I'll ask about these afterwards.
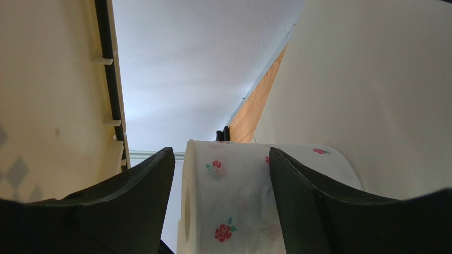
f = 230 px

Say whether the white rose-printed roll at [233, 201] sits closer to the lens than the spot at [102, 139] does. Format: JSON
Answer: {"result": true}
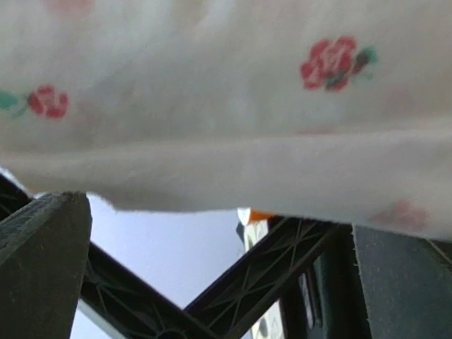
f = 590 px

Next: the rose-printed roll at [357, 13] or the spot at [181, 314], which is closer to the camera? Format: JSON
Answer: {"result": "rose-printed roll at [357, 13]"}
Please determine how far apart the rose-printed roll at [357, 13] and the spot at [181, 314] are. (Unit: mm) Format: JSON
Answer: {"result_mm": 190}
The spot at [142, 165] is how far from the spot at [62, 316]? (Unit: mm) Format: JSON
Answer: {"result_mm": 53}
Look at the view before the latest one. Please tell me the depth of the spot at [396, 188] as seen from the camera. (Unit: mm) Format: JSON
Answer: {"result_mm": 131}
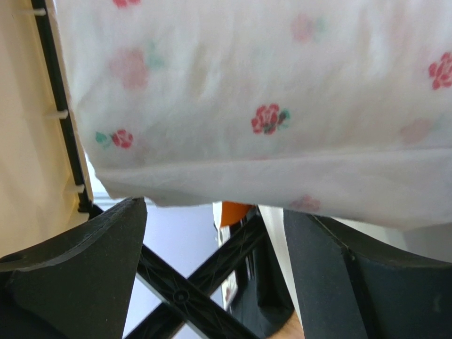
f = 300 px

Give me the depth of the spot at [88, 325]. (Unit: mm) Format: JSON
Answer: {"result_mm": 85}
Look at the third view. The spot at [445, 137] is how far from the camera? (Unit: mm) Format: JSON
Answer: {"result_mm": 90}
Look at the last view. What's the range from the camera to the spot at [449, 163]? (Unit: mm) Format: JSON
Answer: {"result_mm": 91}
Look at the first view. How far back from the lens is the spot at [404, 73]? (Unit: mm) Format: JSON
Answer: {"result_mm": 131}
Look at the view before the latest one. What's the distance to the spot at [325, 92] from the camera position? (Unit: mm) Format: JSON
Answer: {"result_mm": 86}
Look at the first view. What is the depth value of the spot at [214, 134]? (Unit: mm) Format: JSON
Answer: {"result_mm": 760}
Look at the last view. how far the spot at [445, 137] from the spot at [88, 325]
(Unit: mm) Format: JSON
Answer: {"result_mm": 117}
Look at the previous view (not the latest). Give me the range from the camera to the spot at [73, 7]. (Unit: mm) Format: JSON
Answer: {"result_mm": 77}
